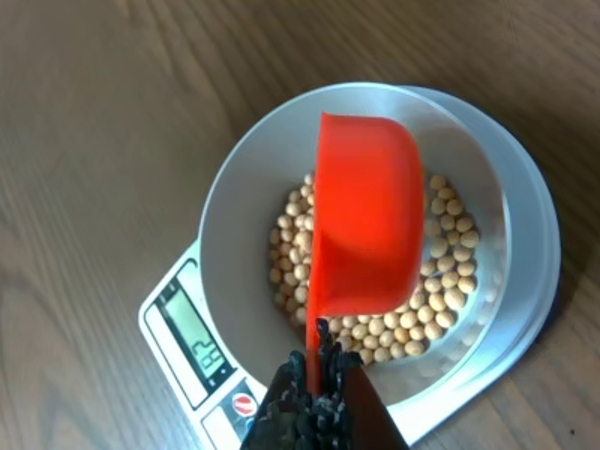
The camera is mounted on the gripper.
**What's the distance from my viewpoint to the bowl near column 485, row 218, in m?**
0.171 meters

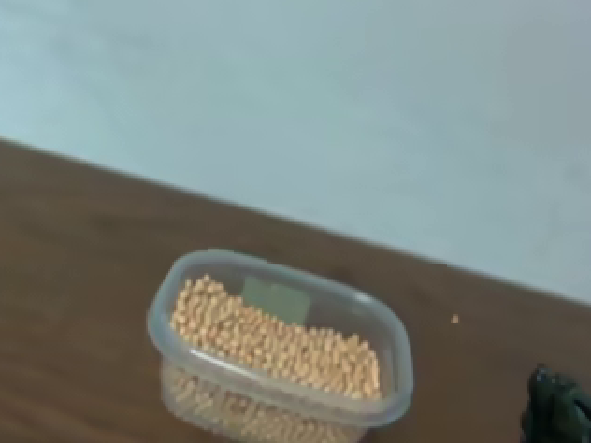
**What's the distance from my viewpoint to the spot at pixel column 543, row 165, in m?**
0.619 meters

